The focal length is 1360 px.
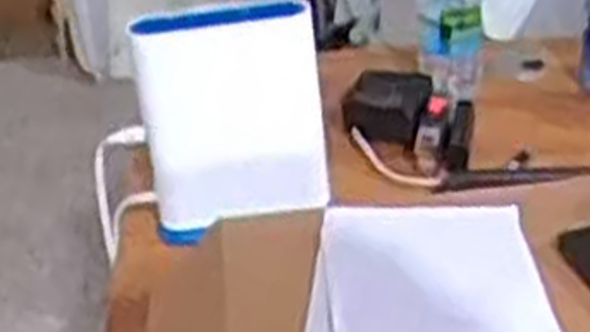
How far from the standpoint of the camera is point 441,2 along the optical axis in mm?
1242

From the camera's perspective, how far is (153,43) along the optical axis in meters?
1.057

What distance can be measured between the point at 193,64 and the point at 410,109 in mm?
244

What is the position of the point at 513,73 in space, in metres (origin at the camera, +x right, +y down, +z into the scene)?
(0.211, -0.090, 1.303)

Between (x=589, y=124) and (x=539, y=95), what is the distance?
0.102 m

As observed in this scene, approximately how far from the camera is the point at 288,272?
100.5 centimetres

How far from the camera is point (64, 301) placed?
2142 mm

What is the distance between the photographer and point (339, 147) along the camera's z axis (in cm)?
117.8

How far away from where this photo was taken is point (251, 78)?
42.48 inches

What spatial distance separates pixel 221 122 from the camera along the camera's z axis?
1.104 m

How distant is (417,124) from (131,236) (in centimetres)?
26.7

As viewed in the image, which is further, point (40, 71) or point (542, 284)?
point (40, 71)

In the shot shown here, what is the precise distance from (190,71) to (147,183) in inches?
5.08

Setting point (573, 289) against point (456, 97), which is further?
point (456, 97)

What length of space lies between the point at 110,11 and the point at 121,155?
1331 millimetres

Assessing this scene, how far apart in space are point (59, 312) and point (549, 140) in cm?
112.7

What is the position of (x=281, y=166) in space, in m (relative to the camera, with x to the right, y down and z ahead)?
(-0.011, 0.000, 1.127)

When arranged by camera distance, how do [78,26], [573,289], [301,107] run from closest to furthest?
[573,289] → [301,107] → [78,26]

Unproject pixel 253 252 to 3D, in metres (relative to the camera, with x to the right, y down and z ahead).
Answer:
(-0.031, 0.065, 1.038)

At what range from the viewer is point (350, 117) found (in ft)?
3.996

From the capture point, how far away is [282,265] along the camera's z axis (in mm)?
1013

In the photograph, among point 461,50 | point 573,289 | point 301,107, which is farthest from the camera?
point 461,50

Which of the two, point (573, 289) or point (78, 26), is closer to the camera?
point (573, 289)
